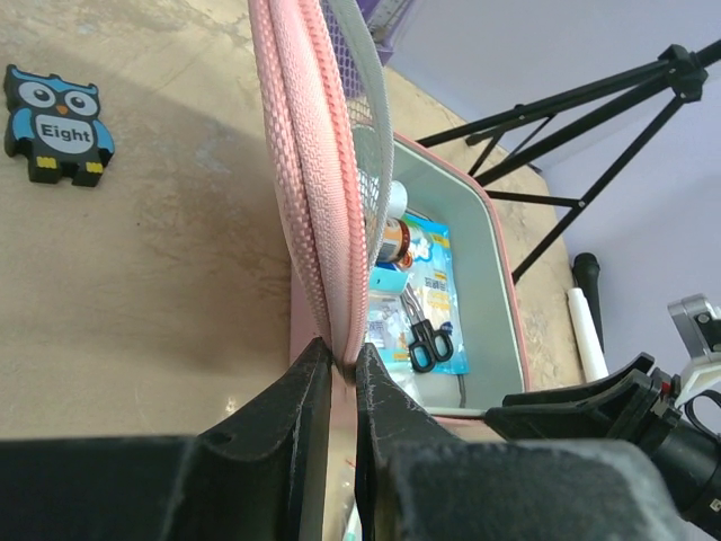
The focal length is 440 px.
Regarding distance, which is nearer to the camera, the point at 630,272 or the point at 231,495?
the point at 231,495

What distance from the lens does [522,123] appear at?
1.788 ft

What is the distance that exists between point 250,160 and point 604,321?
74.2 centimetres

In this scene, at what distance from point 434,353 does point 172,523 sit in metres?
0.420

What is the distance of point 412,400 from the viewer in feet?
0.299

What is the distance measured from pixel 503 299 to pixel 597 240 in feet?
1.750

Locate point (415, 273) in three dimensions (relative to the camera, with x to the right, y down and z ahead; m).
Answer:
(0.050, -0.001, 0.463)

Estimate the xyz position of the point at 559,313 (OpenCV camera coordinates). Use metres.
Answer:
(0.330, 0.068, 0.752)

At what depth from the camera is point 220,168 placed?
1.191ft

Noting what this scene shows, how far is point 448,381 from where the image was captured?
46.0 cm

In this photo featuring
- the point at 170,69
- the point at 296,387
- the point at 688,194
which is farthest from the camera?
the point at 688,194

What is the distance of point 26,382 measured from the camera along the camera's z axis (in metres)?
0.228

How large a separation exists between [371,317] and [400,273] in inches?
2.20

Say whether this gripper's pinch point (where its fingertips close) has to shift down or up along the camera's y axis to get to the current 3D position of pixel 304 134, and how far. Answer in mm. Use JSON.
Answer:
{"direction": "up", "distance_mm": 55}

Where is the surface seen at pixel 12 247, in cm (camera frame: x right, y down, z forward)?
(-20.0, -1.5, 24.4)

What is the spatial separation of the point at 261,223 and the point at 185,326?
11.4cm

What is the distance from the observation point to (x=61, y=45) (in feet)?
0.999

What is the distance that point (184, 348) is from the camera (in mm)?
292

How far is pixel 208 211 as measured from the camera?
1.122 feet

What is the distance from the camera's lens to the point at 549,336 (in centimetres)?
69.5

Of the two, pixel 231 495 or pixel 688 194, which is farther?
pixel 688 194

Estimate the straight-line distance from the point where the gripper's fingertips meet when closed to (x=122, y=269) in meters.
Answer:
0.202

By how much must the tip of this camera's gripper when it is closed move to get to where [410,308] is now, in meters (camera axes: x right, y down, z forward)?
(0.051, 0.010, 0.297)

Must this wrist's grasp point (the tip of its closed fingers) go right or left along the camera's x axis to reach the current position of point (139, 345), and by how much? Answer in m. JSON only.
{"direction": "left", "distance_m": 0.135}

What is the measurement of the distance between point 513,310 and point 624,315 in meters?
0.483

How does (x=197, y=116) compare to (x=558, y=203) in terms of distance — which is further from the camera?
(x=558, y=203)

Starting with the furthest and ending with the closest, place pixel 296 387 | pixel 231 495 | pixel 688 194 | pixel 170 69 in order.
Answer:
pixel 688 194, pixel 170 69, pixel 296 387, pixel 231 495
